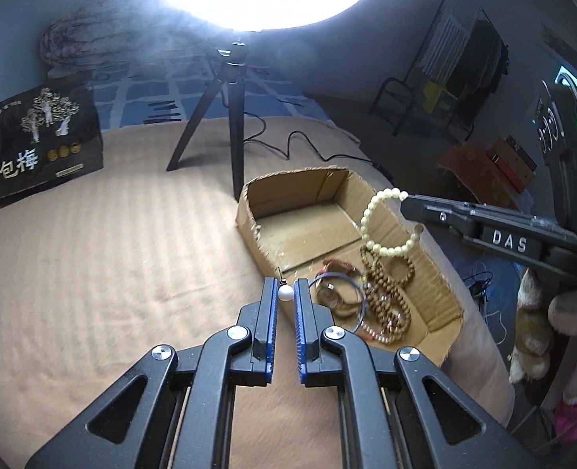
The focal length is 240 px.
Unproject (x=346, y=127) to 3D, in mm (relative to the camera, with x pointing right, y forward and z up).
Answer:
(365, 1377, 658)

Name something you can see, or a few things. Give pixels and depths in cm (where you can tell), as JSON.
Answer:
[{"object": "small white pearl earring", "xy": [286, 292]}, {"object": "open brown cardboard box", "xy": [251, 195]}, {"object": "thin dark wire hoop", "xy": [342, 302]}, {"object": "bed", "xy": [105, 270], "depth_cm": 20.2}]

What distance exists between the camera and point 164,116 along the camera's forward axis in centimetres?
41.6

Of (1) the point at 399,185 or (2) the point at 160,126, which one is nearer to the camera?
(2) the point at 160,126

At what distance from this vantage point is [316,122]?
536 mm

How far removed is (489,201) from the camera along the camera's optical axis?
1135 millimetres

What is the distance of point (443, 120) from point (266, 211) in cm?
233.2

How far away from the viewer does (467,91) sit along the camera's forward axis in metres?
1.496

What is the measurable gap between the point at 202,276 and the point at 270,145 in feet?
0.908

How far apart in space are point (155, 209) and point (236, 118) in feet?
0.490

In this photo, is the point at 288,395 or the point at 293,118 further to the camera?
the point at 293,118

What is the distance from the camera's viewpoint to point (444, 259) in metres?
0.377

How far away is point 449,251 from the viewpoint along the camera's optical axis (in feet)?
3.130

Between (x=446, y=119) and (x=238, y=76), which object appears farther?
(x=446, y=119)

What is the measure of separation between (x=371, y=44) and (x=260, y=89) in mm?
1470

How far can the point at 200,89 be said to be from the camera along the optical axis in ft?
1.768

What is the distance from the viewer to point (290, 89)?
0.688 metres

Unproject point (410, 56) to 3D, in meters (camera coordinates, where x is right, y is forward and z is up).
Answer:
(1.106, 1.540, 1.567)
